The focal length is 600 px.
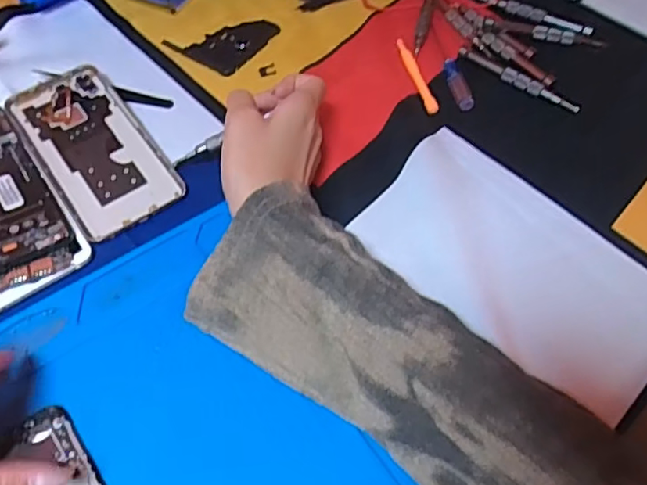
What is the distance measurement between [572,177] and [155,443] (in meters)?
0.319

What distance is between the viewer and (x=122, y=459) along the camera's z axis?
12.61 inches

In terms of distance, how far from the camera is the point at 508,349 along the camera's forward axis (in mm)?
348

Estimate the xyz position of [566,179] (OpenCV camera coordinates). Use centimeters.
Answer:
(16.8, -4.4, 41.7)

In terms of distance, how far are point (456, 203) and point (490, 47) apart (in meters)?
0.163

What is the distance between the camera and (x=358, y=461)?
1.040 ft

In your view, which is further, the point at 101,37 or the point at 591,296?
the point at 101,37

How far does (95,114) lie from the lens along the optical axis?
45.5 centimetres

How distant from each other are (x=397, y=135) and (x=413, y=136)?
0.037ft

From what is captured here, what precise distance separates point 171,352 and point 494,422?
7.32 inches

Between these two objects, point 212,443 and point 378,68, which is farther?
point 378,68

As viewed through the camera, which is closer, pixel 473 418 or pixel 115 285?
pixel 473 418

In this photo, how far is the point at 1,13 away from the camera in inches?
21.15

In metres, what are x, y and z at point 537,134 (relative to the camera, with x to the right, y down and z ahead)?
(0.157, -0.079, 0.441)

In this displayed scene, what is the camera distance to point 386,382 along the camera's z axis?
0.305 m

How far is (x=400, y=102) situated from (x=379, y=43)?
0.073m

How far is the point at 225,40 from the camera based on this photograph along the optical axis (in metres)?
0.506

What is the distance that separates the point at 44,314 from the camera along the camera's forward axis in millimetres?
369

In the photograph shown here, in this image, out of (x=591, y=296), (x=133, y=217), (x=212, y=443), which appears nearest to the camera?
(x=212, y=443)

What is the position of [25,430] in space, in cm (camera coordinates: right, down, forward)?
(-16.0, 10.1, 32.3)

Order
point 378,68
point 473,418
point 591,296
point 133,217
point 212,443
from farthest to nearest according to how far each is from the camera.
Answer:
point 378,68, point 133,217, point 591,296, point 212,443, point 473,418

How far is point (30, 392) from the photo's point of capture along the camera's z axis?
0.340 m

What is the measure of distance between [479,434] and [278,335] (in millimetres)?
118
